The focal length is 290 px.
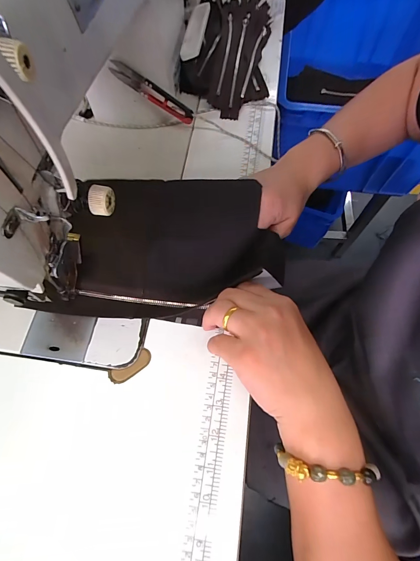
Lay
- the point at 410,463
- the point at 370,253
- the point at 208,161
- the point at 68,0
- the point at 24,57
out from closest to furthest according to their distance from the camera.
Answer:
the point at 24,57 < the point at 68,0 < the point at 410,463 < the point at 208,161 < the point at 370,253

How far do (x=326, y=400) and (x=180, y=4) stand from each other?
490 millimetres

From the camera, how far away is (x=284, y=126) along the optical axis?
1.884 feet

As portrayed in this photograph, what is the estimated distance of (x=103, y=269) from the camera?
316 millimetres

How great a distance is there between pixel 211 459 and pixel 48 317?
213 millimetres

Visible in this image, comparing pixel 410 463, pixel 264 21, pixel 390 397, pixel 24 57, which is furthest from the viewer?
pixel 264 21

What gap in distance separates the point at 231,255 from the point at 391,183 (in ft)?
1.85

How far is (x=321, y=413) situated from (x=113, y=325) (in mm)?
211

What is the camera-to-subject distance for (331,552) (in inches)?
7.38

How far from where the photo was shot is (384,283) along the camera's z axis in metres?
0.30

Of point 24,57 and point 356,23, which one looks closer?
point 24,57

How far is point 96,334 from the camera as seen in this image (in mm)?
296

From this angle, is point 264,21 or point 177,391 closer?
point 177,391

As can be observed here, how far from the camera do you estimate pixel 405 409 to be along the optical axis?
248mm

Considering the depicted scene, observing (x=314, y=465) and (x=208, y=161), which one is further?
(x=208, y=161)

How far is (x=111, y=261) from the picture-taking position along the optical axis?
1.041 feet

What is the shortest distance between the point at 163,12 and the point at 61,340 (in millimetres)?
373

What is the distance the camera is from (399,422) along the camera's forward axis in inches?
9.86

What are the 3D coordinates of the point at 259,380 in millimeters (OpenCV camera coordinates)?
(36, 74, 211)

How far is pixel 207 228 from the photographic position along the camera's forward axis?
31.8 cm

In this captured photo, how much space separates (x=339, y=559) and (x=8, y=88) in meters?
0.32

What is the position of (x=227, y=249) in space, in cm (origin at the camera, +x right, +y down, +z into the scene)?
(1.8, -3.0, 30.0)

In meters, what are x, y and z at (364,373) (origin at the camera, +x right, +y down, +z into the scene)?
(0.162, 0.099, 0.303)
